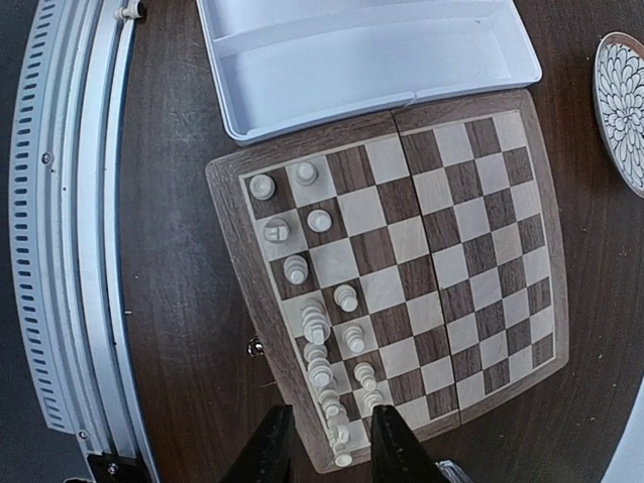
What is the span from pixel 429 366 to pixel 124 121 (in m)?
0.326

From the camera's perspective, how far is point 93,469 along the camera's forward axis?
0.262 metres

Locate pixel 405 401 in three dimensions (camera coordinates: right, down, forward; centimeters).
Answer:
(7.1, 13.8, 26.6)

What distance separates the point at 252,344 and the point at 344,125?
180mm

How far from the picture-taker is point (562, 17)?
273 mm

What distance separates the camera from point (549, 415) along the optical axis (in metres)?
0.326

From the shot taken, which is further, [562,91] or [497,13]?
[562,91]

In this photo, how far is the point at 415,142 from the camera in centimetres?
24.3

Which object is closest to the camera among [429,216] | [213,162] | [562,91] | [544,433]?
[213,162]

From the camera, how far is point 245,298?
0.242 metres

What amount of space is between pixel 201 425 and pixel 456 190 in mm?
303

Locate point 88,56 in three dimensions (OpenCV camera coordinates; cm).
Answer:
(-21.0, -16.4, 22.6)

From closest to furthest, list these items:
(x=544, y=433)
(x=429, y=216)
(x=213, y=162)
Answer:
(x=213, y=162)
(x=429, y=216)
(x=544, y=433)

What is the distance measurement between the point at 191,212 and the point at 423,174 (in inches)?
7.10

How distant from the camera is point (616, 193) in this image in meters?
0.304

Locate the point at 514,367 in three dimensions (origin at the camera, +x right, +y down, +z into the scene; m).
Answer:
(0.184, 0.121, 0.278)

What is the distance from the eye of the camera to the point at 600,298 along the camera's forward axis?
1.036 feet

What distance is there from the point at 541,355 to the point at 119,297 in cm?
39.8

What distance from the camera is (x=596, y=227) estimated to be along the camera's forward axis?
0.304 metres

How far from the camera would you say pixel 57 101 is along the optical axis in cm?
22.5

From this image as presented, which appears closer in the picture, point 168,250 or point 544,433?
point 168,250

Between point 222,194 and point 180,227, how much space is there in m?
0.052
